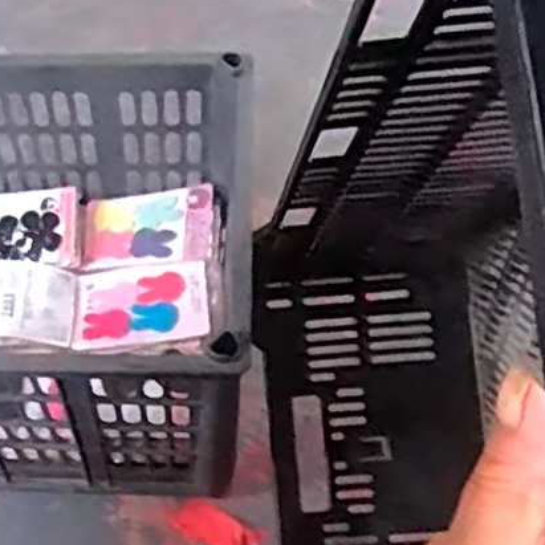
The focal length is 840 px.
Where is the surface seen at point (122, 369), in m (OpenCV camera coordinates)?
(-0.115, 0.074, 0.642)

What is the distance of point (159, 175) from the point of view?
0.919 m

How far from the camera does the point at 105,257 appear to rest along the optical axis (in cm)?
89.7

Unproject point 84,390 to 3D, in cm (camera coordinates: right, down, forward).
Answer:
(-15.5, 9.6, 67.9)

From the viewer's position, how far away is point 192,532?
828mm

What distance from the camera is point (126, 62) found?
2.684 feet

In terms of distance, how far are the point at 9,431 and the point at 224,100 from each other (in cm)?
36.9

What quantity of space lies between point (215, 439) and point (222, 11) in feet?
2.347

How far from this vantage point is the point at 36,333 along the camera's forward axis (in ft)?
2.668

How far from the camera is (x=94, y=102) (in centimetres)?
83.3

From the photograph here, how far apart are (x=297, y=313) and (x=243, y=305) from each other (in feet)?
0.593

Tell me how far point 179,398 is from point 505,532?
0.495m

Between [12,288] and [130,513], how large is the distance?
26.0 cm

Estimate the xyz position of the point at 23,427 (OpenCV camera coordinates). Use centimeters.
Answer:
(-23.0, 14.1, 74.8)

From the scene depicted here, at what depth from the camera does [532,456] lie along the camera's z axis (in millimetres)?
223

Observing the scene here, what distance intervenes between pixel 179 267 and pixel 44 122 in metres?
0.196

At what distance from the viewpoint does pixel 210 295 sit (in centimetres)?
86.1

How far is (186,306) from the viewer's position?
853mm
